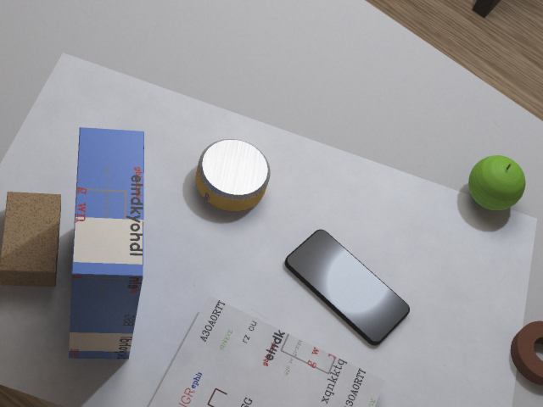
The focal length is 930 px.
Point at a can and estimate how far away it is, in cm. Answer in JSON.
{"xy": [232, 175], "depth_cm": 107.2}
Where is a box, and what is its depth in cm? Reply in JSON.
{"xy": [107, 243], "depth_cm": 81.9}
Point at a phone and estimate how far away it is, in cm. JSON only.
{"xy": [347, 287], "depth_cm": 105.5}
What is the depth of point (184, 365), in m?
0.954
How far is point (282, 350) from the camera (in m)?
0.984
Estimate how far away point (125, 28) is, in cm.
120.3
